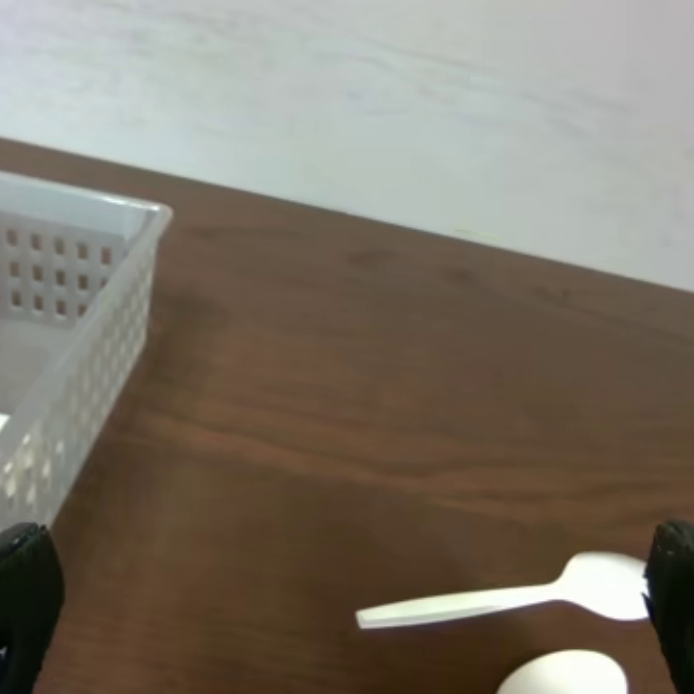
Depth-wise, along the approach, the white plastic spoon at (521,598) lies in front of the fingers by 14.6 cm.
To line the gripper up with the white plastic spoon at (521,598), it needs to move 8.4 cm to the right.
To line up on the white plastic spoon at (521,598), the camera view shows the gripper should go down.
